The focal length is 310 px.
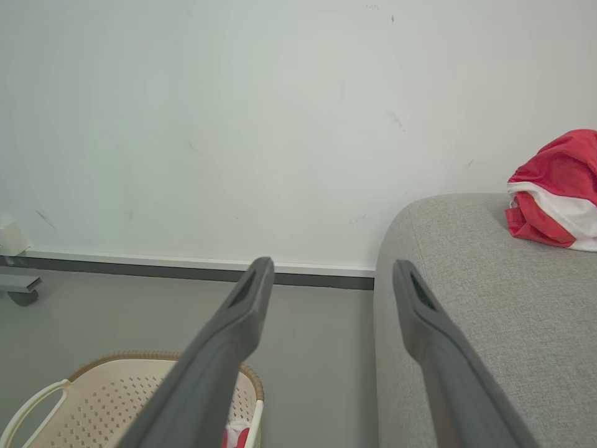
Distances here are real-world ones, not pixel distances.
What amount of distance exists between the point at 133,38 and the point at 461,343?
2.296 feet

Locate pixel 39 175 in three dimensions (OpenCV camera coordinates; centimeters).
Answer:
(-59.8, -11.3, 76.1)

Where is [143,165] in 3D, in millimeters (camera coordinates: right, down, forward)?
(-331, -127, 697)

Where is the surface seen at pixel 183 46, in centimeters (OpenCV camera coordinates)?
(-20.4, -31.4, 56.0)

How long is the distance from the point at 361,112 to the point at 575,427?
0.52 meters

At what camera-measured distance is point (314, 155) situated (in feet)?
2.02

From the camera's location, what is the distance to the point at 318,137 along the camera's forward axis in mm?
596

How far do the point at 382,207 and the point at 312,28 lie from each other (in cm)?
35.9

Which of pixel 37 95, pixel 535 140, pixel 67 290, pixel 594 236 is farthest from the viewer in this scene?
pixel 67 290

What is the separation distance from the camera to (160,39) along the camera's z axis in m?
0.56

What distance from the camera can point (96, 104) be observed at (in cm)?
64.6

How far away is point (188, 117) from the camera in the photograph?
2.049 ft

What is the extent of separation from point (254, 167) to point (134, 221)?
13.60 inches

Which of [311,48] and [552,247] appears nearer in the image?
[552,247]

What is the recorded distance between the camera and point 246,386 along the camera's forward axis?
1.389 ft

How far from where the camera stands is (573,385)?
0.594ft

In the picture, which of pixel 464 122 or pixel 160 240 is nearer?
pixel 464 122

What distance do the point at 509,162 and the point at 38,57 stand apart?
929mm

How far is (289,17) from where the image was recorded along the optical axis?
1.658 feet

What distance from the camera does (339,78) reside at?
53.7cm

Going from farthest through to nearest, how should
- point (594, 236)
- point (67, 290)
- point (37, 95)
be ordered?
point (67, 290) → point (37, 95) → point (594, 236)

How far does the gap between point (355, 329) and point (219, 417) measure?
0.61m
